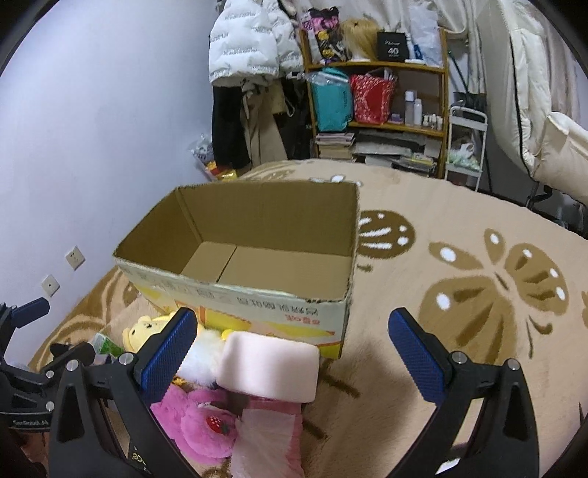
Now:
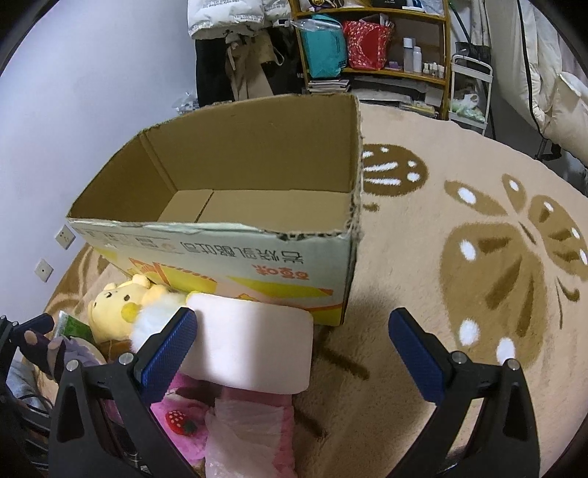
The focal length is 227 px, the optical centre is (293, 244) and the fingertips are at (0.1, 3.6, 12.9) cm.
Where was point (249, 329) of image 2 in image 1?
[273, 357]
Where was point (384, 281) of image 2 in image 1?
[372, 326]
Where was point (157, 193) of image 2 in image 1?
[187, 242]
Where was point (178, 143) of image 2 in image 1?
[210, 204]
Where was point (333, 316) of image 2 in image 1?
[334, 349]
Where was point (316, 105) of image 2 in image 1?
[325, 191]
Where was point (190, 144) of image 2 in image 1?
[221, 206]
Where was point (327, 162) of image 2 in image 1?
[332, 234]
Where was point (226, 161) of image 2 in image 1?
[249, 224]
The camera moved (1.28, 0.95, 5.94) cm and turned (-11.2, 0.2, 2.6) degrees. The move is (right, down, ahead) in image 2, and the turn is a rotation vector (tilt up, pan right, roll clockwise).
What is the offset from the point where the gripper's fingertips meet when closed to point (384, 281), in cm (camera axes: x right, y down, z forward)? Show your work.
Match in image 1: (372, 326)
Lens distortion: too large to triangulate
Depth ≈ 16.8 cm
Right of the camera ≈ 7.2 cm
Down from the camera ≈ 3.0 cm
Offset = (right, down, depth) - fingertips = (7.2, 3.0, 16.8) - (0.1, 3.6, 12.9) = (7.1, -0.6, 3.9) cm
Would closing now pinch that exact spot? no
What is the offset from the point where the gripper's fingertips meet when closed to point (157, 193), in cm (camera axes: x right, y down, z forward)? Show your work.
Match in image 1: (187, 242)
Lens distortion: too large to triangulate
Depth ≈ 25.2 cm
Right of the camera ≈ -17.6 cm
Down from the camera ≈ -6.5 cm
Offset = (right, down, depth) - fingertips = (-17.6, -6.5, 25.2) - (0.1, 3.6, 12.9) = (-17.7, -10.1, 12.3) cm
Would closing now pinch that exact spot? no
